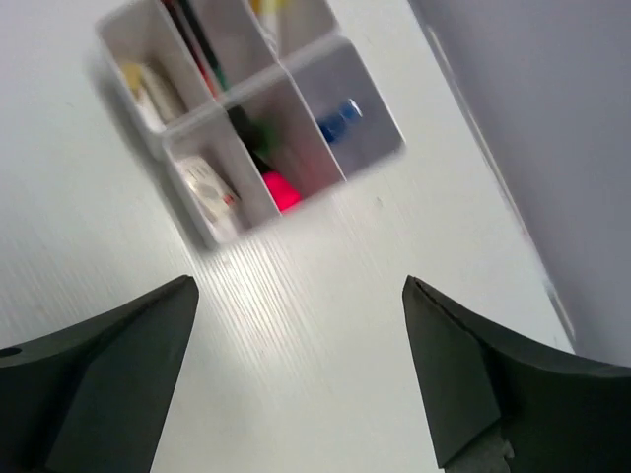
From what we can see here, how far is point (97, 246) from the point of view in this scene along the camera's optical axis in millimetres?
325

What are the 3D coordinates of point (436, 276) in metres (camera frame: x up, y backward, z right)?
(-0.039, -0.444, 0.139)

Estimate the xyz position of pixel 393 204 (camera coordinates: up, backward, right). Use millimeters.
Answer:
(43, -436, 88)

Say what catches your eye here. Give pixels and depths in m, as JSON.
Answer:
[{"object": "organiser", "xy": [380, 122], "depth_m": 0.288}, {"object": "tan eraser", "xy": [149, 83], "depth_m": 0.347}, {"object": "white eraser", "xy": [209, 188], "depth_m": 0.359}, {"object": "blue-capped glue bottle", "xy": [340, 118], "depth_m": 0.282}]

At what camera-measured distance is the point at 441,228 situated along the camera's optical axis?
456 mm

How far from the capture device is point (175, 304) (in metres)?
0.130

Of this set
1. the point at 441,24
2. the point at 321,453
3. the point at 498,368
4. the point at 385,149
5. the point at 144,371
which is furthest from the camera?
the point at 441,24

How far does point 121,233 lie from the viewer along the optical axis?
0.333 metres

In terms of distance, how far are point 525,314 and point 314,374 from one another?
29.2cm

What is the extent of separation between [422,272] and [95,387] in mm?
394

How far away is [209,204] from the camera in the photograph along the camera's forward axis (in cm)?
35.8

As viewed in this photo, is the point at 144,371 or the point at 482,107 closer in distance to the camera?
the point at 144,371

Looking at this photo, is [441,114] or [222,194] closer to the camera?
[222,194]

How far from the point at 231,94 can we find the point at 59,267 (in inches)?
7.83

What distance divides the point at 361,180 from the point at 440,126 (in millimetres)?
137

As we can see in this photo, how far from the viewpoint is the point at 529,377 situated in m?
0.065

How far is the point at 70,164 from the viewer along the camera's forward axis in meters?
0.326

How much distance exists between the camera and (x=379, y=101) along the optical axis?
284 mm
